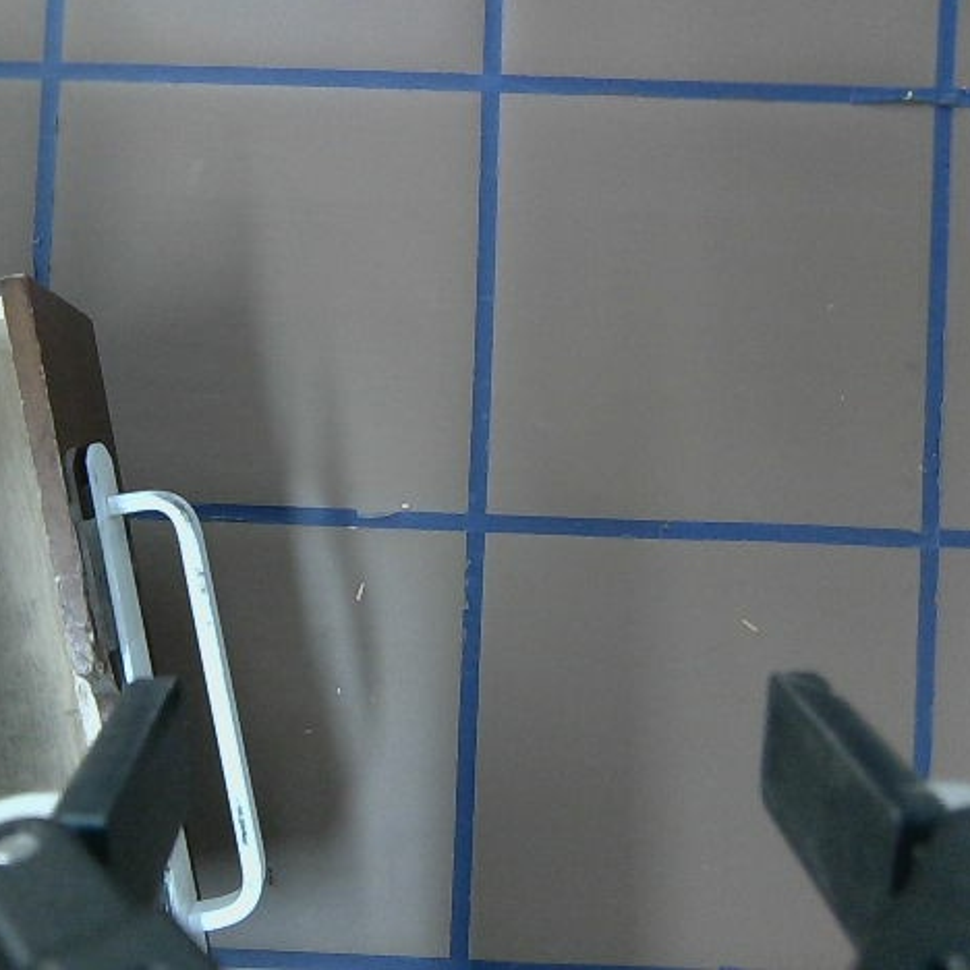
Say whether the arm needs to shift left or right to align with the white bar handle. Answer: left
What's the remaining forward stroke to the white bar handle? Answer: 181mm
In the wrist-mounted camera's frame, is an up or a down shift needed to point at the white bar handle? Answer: down
